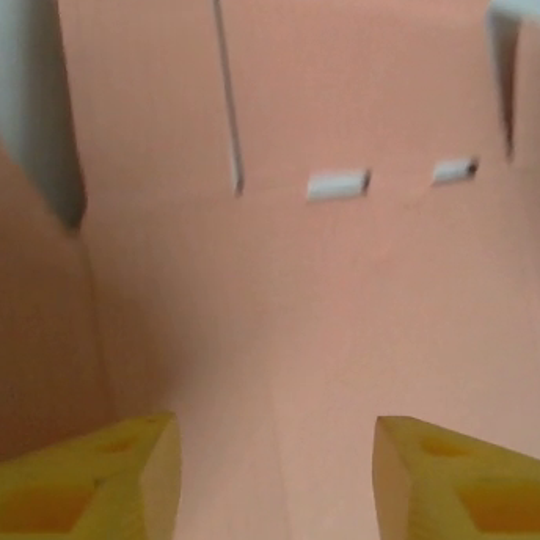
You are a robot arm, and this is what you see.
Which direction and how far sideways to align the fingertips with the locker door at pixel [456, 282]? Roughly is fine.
This image doesn't seem to have a locker door in it.
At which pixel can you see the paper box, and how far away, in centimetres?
[364, 294], 15 cm
